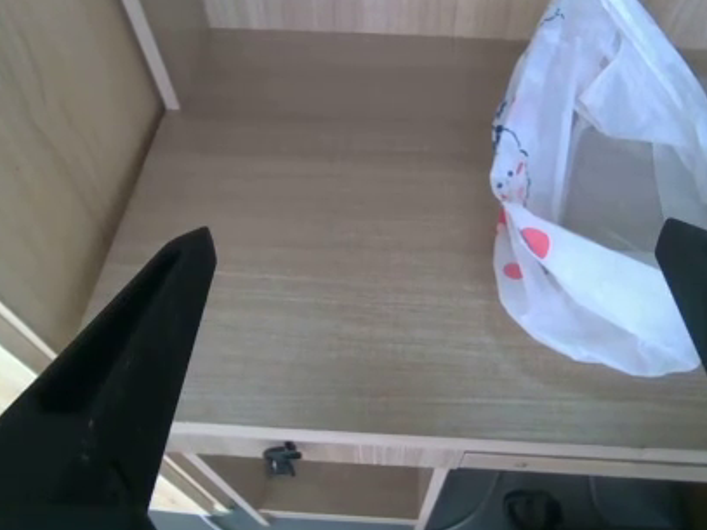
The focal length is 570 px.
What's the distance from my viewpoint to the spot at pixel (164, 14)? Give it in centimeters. 54.7 cm.
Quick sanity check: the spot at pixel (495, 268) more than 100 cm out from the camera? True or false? False.
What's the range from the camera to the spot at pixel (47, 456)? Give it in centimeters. 7.5 cm.
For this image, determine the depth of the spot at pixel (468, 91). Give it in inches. 24.0 in.
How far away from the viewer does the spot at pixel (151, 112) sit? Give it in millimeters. 585 mm.
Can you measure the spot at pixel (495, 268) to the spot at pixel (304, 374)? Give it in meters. 0.167 m.
